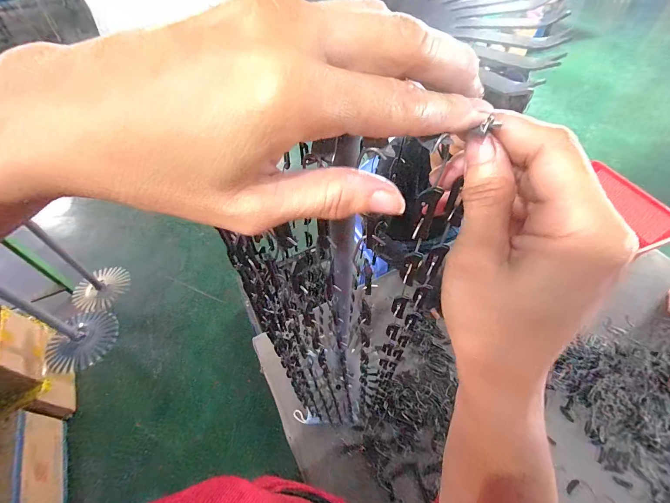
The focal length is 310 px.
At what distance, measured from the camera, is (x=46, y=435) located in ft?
3.87

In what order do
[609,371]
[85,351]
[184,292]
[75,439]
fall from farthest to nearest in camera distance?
[184,292] → [75,439] → [85,351] → [609,371]

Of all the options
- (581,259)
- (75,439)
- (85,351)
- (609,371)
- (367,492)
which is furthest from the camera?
(75,439)

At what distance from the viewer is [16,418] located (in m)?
1.12

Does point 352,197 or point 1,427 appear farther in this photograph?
point 1,427

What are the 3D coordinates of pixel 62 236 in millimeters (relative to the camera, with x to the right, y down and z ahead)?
(-1826, -103, 2109)

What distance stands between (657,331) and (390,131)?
1096 mm

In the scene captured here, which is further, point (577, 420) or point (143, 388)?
point (143, 388)

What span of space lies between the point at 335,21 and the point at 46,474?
173.8 centimetres

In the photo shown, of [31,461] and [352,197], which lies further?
[31,461]

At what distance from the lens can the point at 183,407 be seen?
148.7 centimetres

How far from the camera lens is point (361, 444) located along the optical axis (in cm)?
69.4

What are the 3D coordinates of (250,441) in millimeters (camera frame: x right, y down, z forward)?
(-392, 887, 1466)

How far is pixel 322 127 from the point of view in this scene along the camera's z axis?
0.09m

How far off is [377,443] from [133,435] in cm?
125.7

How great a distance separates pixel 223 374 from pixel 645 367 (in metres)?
1.57

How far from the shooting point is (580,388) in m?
0.74

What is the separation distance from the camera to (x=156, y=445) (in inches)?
54.37

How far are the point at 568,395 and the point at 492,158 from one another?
87.1 centimetres

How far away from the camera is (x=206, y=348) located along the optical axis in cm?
159.8

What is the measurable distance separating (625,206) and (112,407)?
2172 mm

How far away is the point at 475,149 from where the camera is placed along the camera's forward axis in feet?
0.43

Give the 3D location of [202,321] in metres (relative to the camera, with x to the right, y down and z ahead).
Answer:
(-0.688, 0.362, 1.633)
